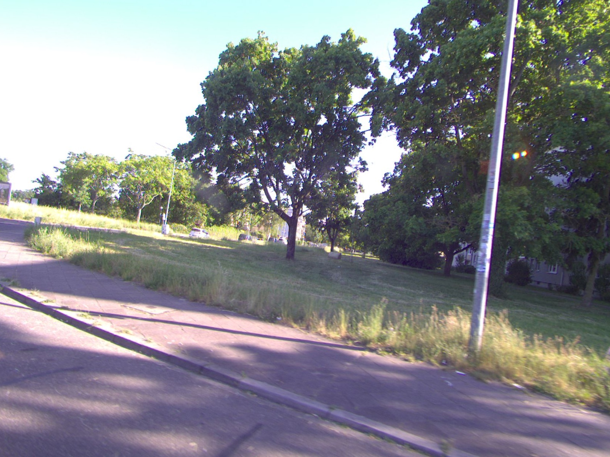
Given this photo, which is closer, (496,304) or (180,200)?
(496,304)

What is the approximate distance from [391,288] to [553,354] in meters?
10.7

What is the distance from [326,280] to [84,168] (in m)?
52.4

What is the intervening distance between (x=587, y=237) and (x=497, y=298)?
389 inches

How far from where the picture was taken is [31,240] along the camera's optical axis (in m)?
14.2

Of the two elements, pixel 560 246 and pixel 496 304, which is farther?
pixel 560 246

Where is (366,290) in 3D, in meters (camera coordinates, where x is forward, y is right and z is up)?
(14.42, 2.32, -2.28)

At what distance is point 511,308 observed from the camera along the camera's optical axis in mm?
15197

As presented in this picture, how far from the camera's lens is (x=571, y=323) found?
12.8 meters

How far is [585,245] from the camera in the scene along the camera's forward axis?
1959cm

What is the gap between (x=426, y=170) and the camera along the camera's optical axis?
16.6 m

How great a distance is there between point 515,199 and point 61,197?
64530 mm

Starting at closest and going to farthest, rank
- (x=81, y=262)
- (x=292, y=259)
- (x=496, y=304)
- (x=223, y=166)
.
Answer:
(x=81, y=262) → (x=496, y=304) → (x=292, y=259) → (x=223, y=166)

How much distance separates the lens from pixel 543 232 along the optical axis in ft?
46.7

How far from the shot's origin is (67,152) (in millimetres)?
63913

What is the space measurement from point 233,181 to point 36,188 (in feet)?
206

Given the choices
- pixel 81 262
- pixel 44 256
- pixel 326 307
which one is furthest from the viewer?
pixel 44 256

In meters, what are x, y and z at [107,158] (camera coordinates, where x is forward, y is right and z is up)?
(67.53, -36.02, 12.29)

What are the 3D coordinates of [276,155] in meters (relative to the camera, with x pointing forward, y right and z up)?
(20.15, -1.50, 3.75)

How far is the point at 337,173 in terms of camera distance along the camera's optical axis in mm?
23257

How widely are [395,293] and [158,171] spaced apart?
164ft

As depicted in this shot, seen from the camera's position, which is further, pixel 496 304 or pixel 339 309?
pixel 496 304

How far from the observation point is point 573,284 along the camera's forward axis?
34.0 metres
